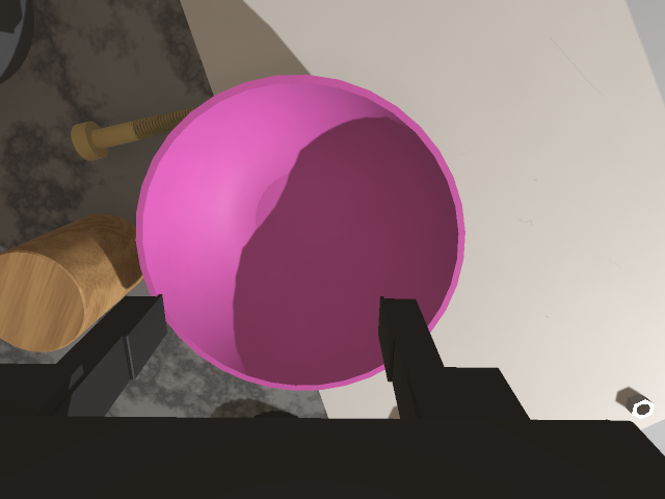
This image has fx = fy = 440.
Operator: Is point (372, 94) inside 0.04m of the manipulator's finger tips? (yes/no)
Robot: no
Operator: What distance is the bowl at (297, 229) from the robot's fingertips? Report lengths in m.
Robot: 0.108
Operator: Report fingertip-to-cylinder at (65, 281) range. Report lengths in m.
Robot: 0.102
